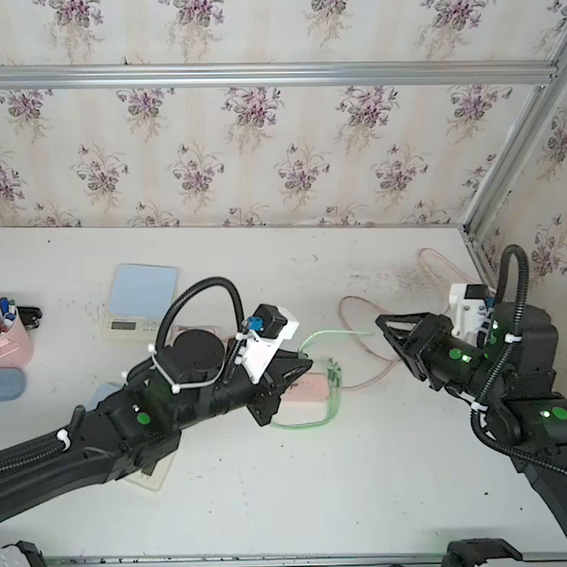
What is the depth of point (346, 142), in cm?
110.6
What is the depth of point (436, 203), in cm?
123.3
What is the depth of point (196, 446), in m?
0.90
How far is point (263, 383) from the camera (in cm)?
61.7
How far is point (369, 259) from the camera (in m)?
1.18
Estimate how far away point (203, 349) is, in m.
0.56
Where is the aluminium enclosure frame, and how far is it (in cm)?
(550, 76), 96.0 cm
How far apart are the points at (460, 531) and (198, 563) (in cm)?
40.3
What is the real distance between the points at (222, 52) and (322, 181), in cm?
37.3
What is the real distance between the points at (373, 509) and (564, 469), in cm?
39.5
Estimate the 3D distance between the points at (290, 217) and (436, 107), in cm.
37.9
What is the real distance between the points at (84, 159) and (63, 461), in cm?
76.9
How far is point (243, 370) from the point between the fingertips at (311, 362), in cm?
11.2
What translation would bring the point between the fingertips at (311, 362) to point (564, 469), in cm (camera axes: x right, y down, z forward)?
19.8, 6.7, -20.3
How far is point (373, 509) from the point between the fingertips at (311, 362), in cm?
31.5
